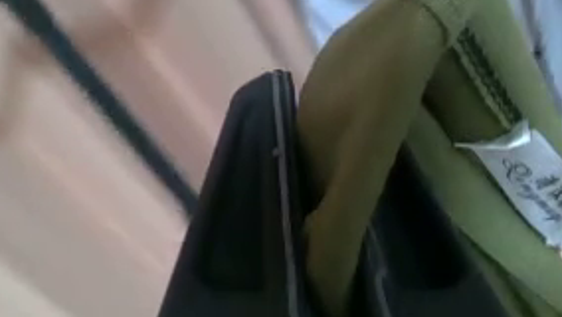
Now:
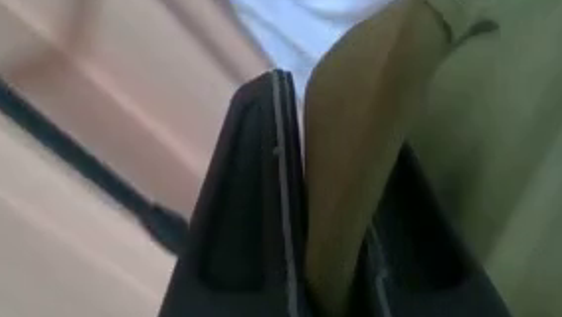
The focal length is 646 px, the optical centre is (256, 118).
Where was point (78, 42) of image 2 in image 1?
[144, 20]
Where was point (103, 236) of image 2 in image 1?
[132, 213]
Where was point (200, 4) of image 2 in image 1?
[273, 4]
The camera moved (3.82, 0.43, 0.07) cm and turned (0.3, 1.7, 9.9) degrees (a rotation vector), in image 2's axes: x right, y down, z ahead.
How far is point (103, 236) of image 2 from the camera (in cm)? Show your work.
In image 1: (132, 213)
Lens distortion: small
Corrected for the turn = (132, 213) rotated by (-0.3, -1.7, -9.9) degrees = (131, 239)
Shift in x = 131 - 103 = 28 px
Pixels from centre = 131 - 256 = -125 px
Depth = (focal length × move right - pixels from centre × move ahead) / shift = (646 × 3.82 - (-125) × 0.07) / 28 = (2467.72 - (-8.75)) / 28 = 2476.47 / 28 = 88.4 cm
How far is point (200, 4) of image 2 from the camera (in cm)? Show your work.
In image 1: (273, 4)
Lens distortion: small
Corrected for the turn = (273, 4) rotated by (-0.3, -1.7, -9.9) degrees = (234, 8)
Shift in x = 234 - 200 = 34 px
Pixels from centre = 234 - 256 = -22 px
Depth = (focal length × move right - pixels from centre × move ahead) / shift = (646 × 3.82 - (-22) × 0.07) / 34 = (2467.72 - (-1.54)) / 34 = 2469.26 / 34 = 72.6 cm
